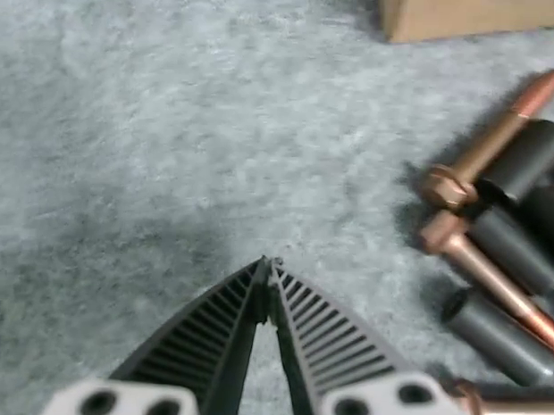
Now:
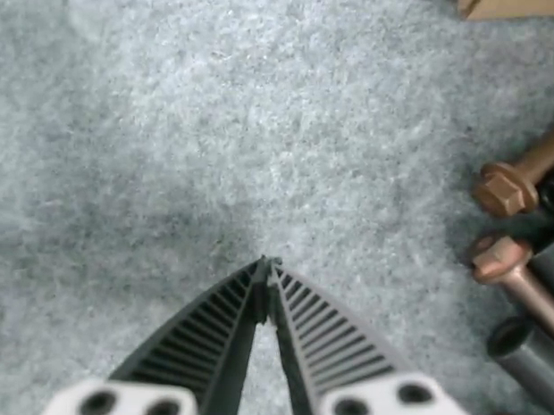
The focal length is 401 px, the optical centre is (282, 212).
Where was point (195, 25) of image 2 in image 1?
[167, 61]
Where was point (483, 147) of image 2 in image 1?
[418, 146]
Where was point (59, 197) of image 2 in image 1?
[54, 210]
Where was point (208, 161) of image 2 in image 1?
[184, 171]
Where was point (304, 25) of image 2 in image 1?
[258, 56]
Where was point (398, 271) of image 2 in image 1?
[355, 257]
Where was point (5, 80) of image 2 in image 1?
[6, 114]
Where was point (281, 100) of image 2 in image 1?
[243, 117]
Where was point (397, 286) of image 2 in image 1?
[356, 270]
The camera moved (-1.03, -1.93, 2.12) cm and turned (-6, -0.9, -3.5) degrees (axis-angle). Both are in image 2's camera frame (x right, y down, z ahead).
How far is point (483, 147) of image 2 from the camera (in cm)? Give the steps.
Same point in image 1: (418, 146)
Lens distortion: small
Corrected for the turn = (418, 146) rotated by (6, 0.9, 3.5) degrees = (433, 110)
Parallax in x = 433 - 483 = -50 px
Pixels from centre = 433 - 282 = 151 px
Depth = (focal length * move right - pixels from centre * move ahead) / parallax = (401 * (-1.03) - 151 * 2.12) / (-50) = (-413.03 - 320.12) / (-50) = -733.15 / (-50) = 14.7 cm
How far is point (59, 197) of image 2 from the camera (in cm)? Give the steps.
Same point in image 1: (54, 210)
Lens distortion: small
Corrected for the turn = (54, 210) rotated by (6, 0.9, 3.5) degrees = (62, 154)
Parallax in y = 154 - 197 = -43 px
Pixels from centre = 154 - 212 = -58 px
Depth = (focal length * move down - pixels from centre * move ahead) / parallax = (401 * (-1.93) - (-58) * 2.12) / (-43) = (-773.93 - (-122.96)) / (-43) = -650.97 / (-43) = 15.1 cm
